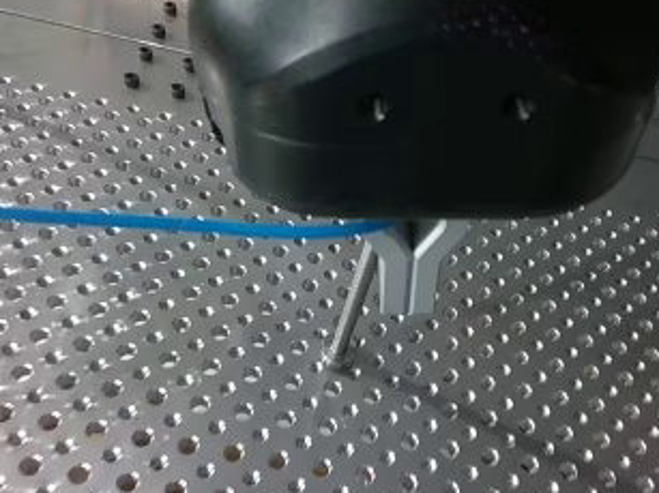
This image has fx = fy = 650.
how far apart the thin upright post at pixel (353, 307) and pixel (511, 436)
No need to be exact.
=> Best guess: 0.11 m.
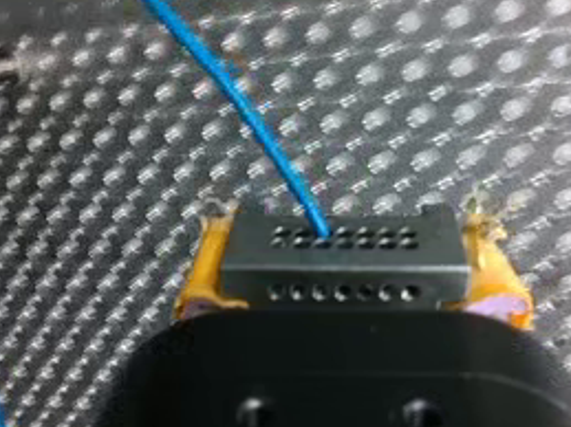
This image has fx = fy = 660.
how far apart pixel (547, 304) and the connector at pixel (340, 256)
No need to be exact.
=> Best guess: 0.21 m.
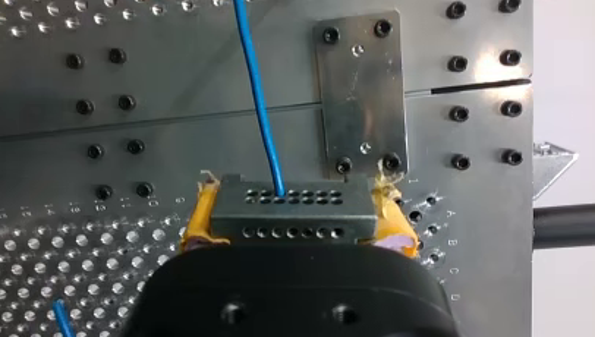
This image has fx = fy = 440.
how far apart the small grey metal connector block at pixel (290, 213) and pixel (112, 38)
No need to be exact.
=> Best guess: 0.23 m.
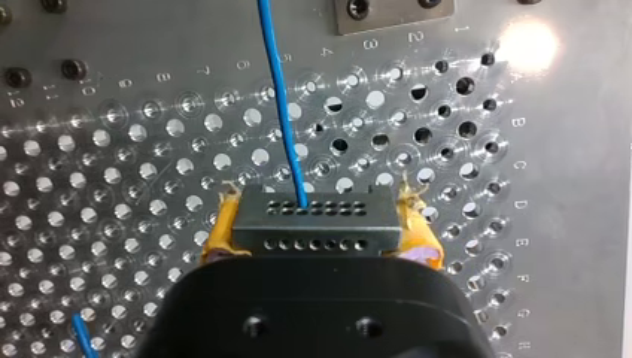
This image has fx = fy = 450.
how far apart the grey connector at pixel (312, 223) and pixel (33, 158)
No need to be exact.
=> Best guess: 0.19 m.
